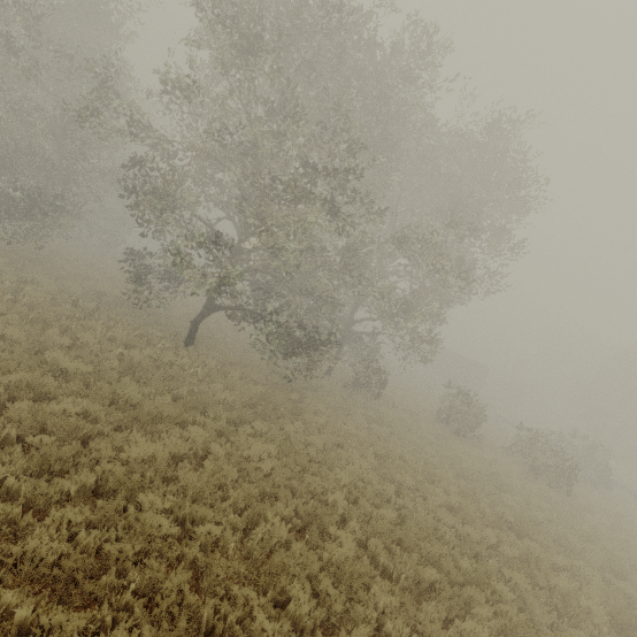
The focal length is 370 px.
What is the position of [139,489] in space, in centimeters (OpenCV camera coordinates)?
(-313, 298, 644)

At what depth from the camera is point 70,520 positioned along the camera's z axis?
18.9ft

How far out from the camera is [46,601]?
14.7 feet

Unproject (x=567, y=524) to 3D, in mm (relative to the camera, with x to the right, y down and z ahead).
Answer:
(10229, 8478, 15347)

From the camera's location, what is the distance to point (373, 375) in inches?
893

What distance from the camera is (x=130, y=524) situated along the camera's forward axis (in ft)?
19.2

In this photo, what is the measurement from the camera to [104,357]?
11723 millimetres

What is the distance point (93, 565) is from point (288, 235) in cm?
1018

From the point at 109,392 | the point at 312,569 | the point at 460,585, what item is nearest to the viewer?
the point at 312,569

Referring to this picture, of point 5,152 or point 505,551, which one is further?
point 5,152

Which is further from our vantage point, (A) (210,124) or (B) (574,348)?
(B) (574,348)

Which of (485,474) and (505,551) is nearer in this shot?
(505,551)

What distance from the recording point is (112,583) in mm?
4895

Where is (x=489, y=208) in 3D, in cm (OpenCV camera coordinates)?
(912, -588, 1969)

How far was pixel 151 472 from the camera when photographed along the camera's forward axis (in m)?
7.13

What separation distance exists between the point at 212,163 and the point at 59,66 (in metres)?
9.73

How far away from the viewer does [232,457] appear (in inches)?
346

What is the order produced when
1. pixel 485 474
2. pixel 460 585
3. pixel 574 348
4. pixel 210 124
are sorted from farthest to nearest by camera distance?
1. pixel 574 348
2. pixel 485 474
3. pixel 210 124
4. pixel 460 585

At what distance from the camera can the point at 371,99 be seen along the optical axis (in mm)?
14806

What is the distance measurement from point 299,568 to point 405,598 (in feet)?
6.42

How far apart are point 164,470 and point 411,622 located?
5.28m
